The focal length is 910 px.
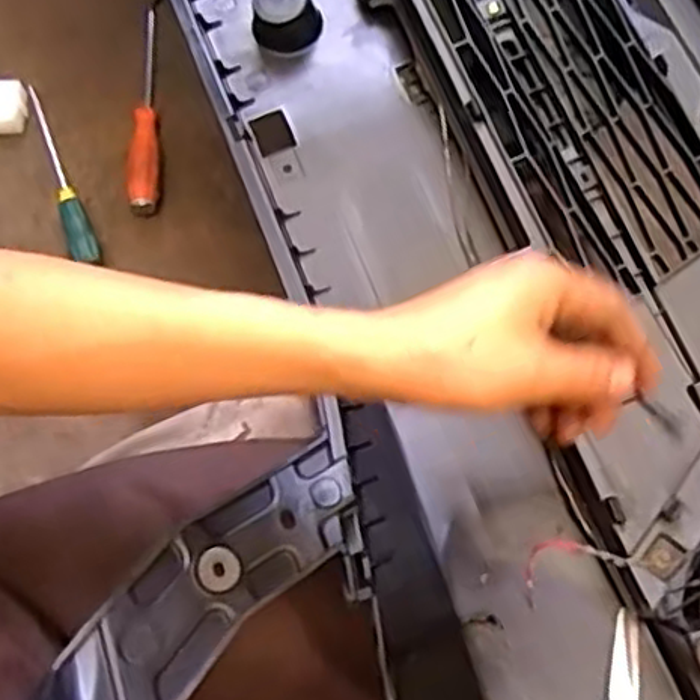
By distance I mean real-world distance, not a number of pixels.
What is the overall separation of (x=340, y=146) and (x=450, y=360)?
328 mm

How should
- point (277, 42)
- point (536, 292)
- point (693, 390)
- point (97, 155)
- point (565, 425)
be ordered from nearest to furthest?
point (536, 292)
point (565, 425)
point (693, 390)
point (277, 42)
point (97, 155)

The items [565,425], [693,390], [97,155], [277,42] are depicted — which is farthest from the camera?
[97,155]

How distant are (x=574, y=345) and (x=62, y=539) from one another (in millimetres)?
287

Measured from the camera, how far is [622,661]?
0.535m

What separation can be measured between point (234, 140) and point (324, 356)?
296 mm

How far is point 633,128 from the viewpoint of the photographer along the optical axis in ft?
2.007

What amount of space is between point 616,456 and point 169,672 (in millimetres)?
285

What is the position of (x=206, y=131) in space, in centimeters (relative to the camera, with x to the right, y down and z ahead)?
(-15.8, -24.1, 98.9)

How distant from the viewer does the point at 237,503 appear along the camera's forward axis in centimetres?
48.7

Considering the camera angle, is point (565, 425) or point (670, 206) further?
point (670, 206)

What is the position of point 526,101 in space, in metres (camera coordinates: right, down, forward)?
(0.121, -0.171, 0.627)

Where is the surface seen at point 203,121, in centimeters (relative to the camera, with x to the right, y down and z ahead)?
(-16.1, -25.2, 98.5)

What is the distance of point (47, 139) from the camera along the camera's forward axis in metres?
0.997

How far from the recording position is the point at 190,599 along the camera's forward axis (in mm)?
441

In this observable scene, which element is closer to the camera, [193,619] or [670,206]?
[193,619]

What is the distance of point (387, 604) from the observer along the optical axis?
53.3 centimetres

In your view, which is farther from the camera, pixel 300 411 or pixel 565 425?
pixel 300 411

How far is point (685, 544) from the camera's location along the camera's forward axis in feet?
1.755

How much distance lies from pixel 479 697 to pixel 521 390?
0.230 m

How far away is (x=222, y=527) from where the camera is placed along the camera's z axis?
1.560 feet

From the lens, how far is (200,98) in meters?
0.992

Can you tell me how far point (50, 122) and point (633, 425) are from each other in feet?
2.504
